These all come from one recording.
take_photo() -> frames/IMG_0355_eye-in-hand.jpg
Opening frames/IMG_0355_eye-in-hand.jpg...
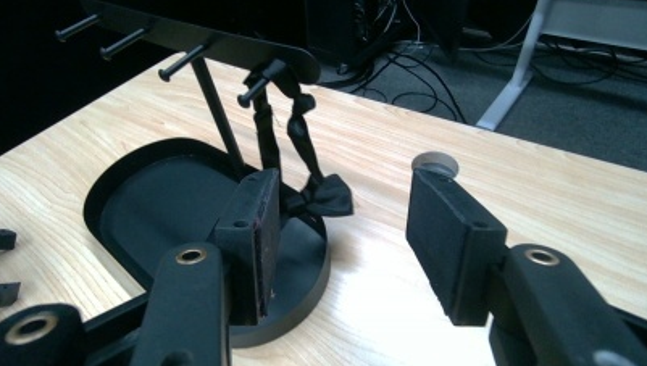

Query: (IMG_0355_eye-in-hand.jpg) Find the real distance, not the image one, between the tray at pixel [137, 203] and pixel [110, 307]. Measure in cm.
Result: 12.5cm.
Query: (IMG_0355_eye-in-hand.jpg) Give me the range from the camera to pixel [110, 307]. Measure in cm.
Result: 31.3cm.
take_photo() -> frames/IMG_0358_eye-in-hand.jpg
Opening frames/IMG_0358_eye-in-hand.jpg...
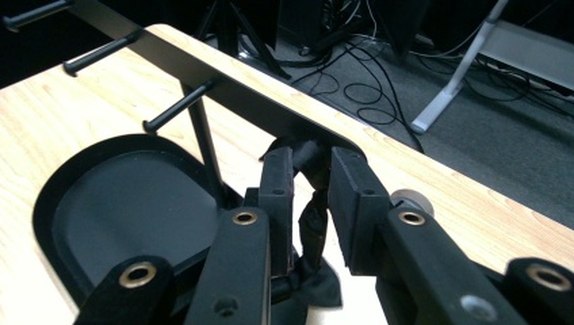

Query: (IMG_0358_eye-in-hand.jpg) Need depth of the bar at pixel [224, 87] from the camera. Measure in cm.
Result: 15.2cm.
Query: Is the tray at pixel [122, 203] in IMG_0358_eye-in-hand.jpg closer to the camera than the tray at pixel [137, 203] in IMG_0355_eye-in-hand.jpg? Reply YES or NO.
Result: YES.
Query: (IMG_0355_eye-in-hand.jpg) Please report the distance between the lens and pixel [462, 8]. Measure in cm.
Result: 137.1cm.
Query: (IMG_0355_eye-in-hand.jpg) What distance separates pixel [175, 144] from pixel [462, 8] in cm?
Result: 134.1cm.
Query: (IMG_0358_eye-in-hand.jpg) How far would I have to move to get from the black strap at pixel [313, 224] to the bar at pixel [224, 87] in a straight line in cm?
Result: 8.4cm.
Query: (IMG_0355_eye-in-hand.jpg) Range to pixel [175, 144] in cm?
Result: 43.4cm.
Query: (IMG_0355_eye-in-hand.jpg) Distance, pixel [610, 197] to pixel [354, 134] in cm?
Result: 26.8cm.
